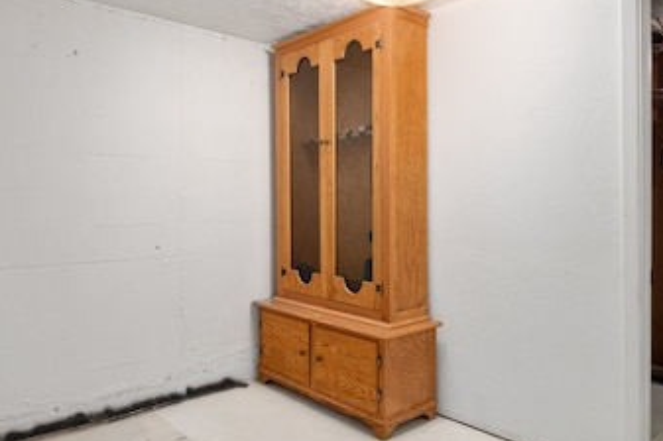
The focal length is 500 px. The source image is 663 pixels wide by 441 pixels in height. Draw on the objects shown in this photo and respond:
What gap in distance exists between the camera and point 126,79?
2702 mm

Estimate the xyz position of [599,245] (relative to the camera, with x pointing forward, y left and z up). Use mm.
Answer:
(2309, -1139, -101)

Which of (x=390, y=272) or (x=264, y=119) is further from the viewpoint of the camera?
(x=264, y=119)

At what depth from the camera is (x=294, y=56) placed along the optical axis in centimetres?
312

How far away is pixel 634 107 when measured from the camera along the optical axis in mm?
2199

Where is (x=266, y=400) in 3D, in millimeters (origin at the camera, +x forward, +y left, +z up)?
(2998, 410, -1073)

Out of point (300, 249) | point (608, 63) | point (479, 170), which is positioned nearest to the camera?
point (608, 63)

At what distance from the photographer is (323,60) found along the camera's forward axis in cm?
293

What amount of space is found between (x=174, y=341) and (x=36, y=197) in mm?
1146

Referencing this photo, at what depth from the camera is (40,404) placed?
8.01ft

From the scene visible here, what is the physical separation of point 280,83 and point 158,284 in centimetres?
149

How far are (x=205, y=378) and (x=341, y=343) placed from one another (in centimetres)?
98

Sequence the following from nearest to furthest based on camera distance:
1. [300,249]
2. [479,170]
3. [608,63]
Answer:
[608,63] → [479,170] → [300,249]

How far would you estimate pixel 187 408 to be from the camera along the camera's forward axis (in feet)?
9.30

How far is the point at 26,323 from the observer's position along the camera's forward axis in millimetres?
2386

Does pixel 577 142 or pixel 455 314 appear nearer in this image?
pixel 577 142

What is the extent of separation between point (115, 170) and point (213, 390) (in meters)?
1.49

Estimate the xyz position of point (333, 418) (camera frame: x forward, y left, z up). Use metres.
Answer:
(2.77, 0.01, -1.07)

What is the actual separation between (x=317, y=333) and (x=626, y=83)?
74.5 inches

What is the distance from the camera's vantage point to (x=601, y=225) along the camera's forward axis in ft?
7.55

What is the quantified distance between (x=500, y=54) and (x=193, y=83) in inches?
68.7

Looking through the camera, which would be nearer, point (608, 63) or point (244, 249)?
point (608, 63)

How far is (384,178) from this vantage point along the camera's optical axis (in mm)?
2667
